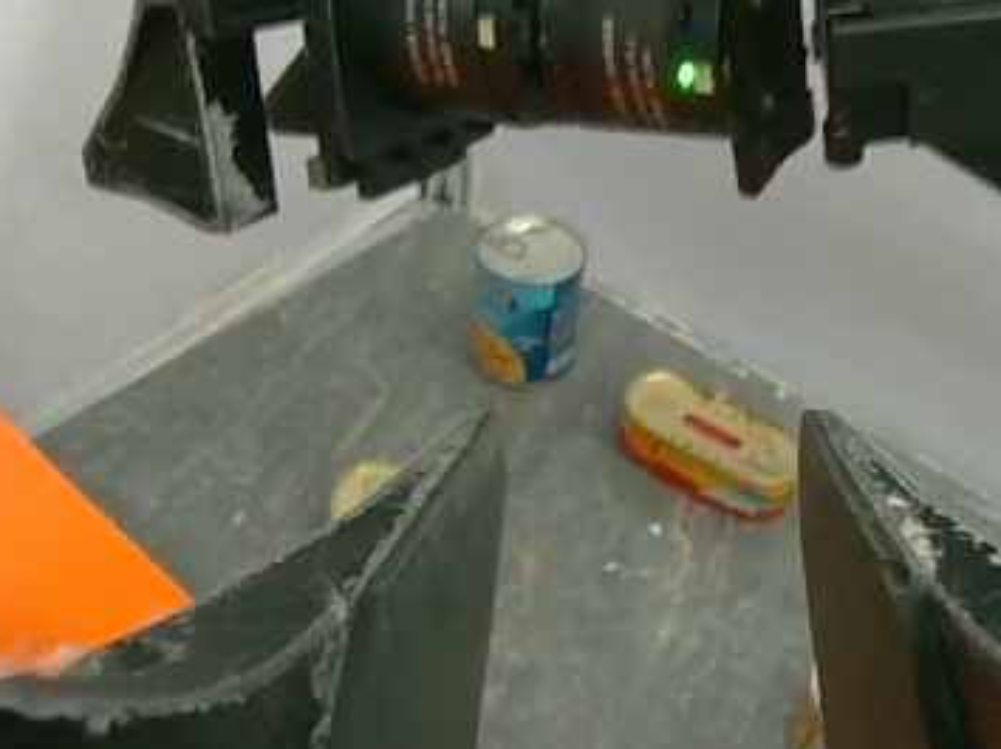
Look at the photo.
Operator: Find the oval tin. Give the pixel, then the depth in centimetres.
Robot: column 705, row 445, 81.4cm
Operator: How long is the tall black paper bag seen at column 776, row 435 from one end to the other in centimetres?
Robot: no tall black paper bag in view
